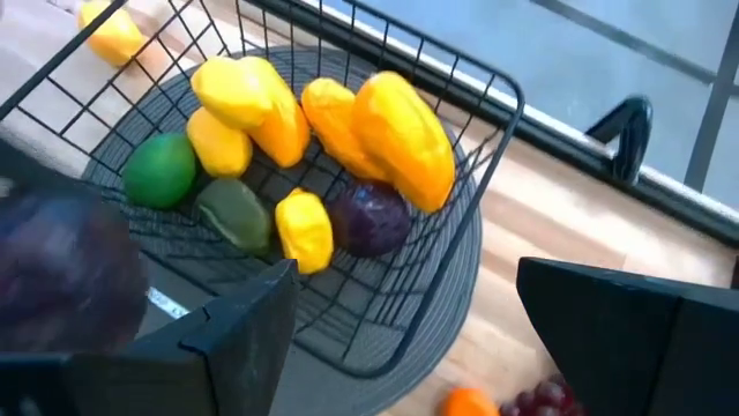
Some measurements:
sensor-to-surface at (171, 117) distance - 365 millimeters
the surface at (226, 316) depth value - 70 millimeters
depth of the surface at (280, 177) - 356 millimeters
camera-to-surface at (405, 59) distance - 395 millimeters
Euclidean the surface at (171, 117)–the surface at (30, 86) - 133 millimeters
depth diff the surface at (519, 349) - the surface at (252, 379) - 251 millimeters
